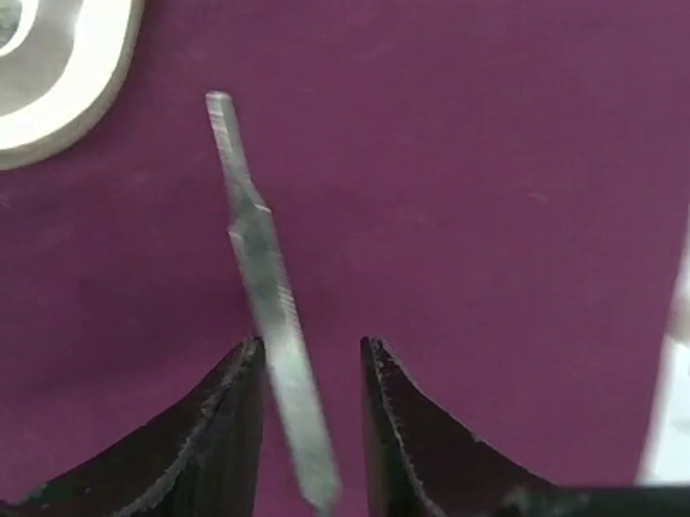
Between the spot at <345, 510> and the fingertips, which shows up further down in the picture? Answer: The spot at <345, 510>.
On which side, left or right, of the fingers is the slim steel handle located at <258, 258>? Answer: Left.
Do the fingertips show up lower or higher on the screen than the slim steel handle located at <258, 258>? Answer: Lower.
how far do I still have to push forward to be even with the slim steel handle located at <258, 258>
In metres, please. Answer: Approx. 0.035 metres.
